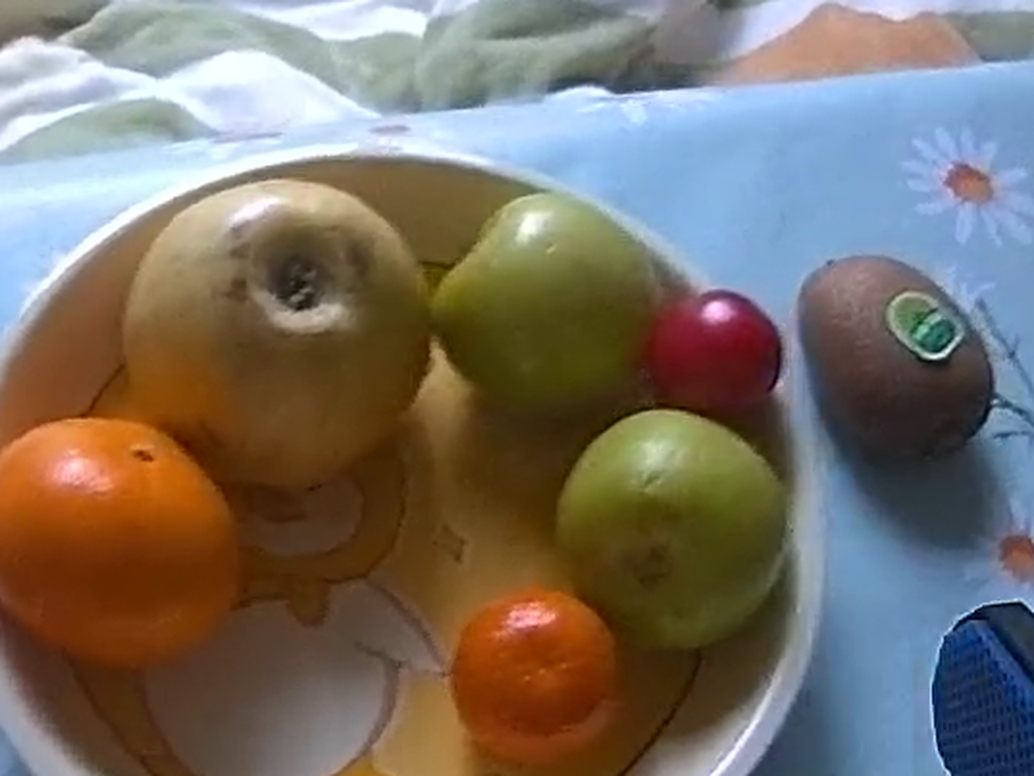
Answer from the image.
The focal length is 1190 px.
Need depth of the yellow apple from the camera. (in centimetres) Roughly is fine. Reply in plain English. I'd say 25 cm.
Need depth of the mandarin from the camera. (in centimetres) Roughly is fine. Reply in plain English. I'd say 23 cm.
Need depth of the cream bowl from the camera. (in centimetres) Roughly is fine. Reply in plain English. I'd say 25 cm.
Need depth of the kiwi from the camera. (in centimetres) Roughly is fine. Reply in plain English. I'd say 29 cm.
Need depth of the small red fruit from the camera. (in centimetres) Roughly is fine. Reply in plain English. I'd say 27 cm.
